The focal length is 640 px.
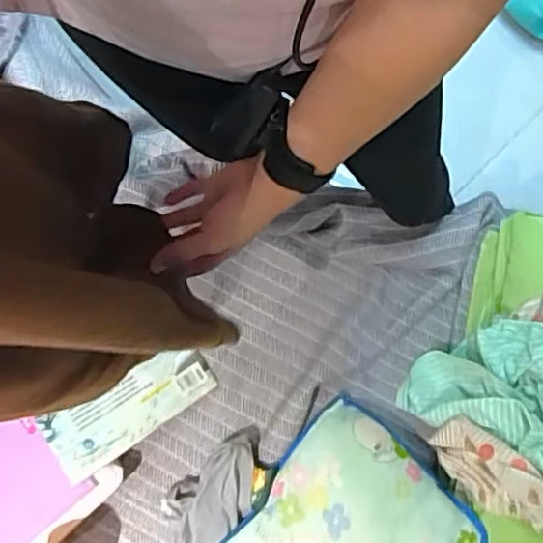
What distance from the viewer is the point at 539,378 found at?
2.621ft

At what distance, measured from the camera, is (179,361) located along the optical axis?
964mm

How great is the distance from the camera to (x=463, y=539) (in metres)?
0.835

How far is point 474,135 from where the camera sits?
52.39 inches

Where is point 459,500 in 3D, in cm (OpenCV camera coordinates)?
(24.8, 29.1, 87.3)

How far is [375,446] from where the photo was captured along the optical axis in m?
0.869

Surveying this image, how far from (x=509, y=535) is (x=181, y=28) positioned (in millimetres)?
728

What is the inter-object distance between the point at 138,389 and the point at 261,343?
17.4cm

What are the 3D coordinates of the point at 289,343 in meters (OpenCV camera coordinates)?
(0.030, 0.097, 0.953)

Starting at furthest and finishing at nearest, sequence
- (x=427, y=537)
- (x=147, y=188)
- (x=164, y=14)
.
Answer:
1. (x=147, y=188)
2. (x=427, y=537)
3. (x=164, y=14)

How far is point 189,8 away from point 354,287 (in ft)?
2.072

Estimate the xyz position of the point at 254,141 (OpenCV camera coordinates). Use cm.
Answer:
(-1.3, -10.6, 51.2)

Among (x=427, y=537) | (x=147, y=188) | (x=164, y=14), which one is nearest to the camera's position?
(x=164, y=14)

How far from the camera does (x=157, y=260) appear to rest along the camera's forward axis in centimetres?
58.3

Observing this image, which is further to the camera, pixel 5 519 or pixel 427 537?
pixel 5 519

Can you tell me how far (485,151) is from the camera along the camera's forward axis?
1.327 metres

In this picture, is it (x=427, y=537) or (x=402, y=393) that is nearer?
(x=427, y=537)

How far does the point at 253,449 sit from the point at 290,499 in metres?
0.082

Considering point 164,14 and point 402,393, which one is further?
point 402,393

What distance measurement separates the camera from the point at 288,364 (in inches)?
37.37

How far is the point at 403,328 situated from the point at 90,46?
1.852 ft

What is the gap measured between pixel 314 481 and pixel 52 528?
0.348 metres

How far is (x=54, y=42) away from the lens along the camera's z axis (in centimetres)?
106.6
